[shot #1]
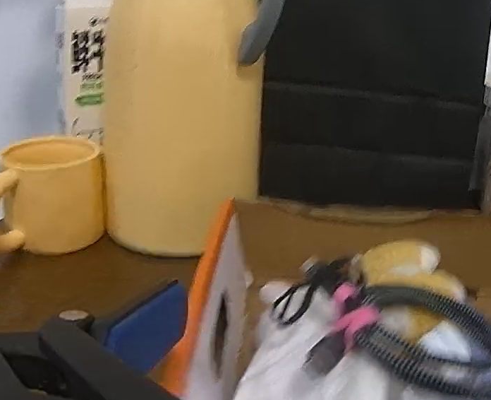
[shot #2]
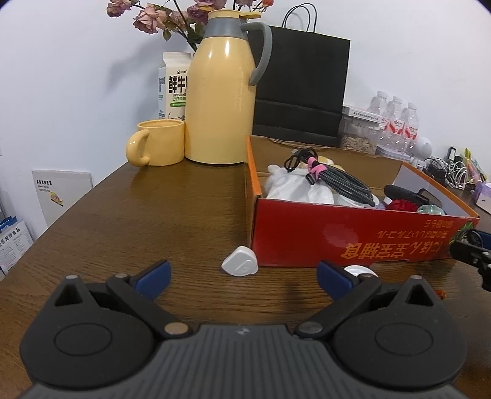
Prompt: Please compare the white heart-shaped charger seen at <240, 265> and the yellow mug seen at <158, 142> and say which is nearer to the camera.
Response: The white heart-shaped charger

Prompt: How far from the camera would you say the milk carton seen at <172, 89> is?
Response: About 436 mm

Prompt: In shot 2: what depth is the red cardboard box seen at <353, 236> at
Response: About 186 mm

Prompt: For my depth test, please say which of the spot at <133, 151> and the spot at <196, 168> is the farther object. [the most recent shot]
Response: The spot at <196, 168>

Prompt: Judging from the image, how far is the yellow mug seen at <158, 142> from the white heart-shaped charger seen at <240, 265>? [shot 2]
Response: About 299 mm

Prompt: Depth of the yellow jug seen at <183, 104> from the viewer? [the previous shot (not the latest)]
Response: About 395 mm

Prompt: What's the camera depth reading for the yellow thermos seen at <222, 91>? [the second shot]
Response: About 369 mm

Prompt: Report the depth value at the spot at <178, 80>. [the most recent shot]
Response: About 432 mm

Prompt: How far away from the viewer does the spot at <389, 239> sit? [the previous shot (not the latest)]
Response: About 364 mm

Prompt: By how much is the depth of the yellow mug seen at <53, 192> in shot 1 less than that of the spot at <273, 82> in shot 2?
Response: 80 mm

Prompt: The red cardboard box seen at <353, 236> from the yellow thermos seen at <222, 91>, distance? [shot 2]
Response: About 321 mm

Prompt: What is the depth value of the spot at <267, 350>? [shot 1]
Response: About 259 mm

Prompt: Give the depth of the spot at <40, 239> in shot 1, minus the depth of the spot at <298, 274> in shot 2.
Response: 220 mm

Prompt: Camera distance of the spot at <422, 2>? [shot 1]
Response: About 474 mm

